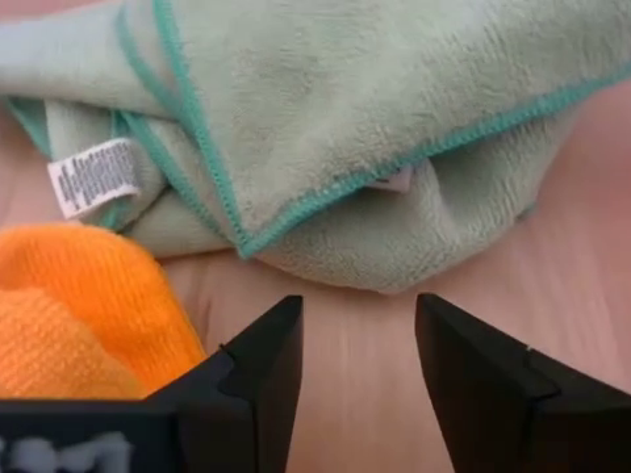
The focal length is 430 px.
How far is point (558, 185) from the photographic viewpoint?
167 millimetres

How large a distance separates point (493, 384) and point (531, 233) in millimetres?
109

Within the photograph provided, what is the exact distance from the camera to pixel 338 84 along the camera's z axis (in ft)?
0.394

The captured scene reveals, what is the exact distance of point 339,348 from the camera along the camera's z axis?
14.5 centimetres

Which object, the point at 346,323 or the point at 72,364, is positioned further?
the point at 346,323

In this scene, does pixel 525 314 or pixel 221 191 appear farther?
pixel 525 314

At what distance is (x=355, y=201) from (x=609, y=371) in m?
0.099

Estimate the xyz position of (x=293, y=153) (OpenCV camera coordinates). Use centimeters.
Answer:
(-0.6, -2.4, 12.1)

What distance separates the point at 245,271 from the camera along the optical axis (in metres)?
0.159

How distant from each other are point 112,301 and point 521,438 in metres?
0.099

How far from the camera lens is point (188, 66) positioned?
0.135m

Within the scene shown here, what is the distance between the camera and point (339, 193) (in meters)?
0.117

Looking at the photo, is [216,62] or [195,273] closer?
[216,62]

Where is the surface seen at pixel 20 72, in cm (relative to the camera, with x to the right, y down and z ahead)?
(-11.3, -6.3, 16.3)

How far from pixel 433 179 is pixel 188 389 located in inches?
3.95

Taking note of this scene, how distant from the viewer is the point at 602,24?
0.104 metres

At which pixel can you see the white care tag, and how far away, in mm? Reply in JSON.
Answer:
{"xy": [90, 180], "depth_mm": 146}

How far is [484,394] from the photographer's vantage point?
0.070 meters
